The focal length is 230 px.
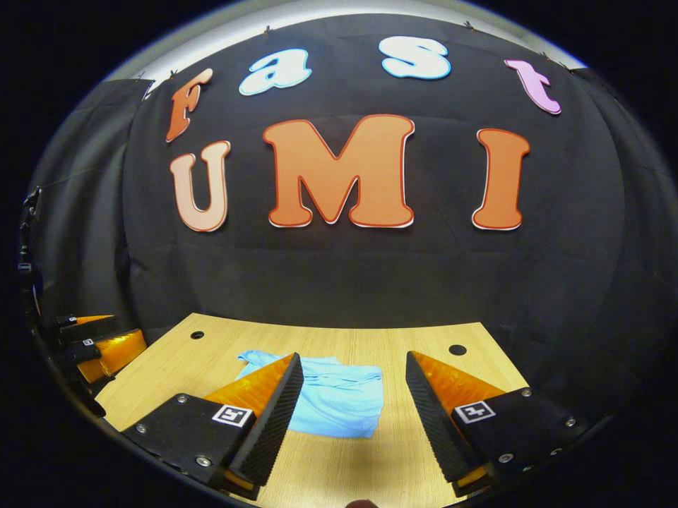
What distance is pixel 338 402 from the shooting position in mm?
363

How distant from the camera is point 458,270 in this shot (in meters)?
0.534

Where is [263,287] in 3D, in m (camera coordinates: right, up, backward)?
(-0.225, -0.112, -0.641)

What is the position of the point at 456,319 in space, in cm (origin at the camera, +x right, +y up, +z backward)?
(36.0, -22.7, -60.2)

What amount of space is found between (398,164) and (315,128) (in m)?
0.219

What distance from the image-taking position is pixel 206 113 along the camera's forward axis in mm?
477

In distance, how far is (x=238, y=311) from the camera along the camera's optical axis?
0.699 metres

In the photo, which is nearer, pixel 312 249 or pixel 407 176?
pixel 407 176

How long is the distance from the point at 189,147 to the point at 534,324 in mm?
1280

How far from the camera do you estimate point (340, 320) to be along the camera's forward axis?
2.147ft

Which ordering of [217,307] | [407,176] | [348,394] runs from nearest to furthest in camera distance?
[348,394] < [407,176] < [217,307]

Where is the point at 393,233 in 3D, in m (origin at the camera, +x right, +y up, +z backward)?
(0.129, 0.054, -0.520)

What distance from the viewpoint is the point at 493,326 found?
0.583 metres

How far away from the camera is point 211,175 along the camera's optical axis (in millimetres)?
536

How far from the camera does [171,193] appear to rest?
0.562 m

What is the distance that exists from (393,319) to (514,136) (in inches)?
27.11

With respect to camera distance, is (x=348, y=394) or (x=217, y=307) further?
(x=217, y=307)

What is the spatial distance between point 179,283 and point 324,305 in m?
0.518

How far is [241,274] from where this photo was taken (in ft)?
2.080

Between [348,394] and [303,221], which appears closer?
[348,394]

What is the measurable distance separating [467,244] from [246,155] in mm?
625

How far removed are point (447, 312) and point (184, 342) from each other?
2.725 feet

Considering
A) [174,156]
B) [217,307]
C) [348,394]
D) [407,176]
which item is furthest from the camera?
[217,307]
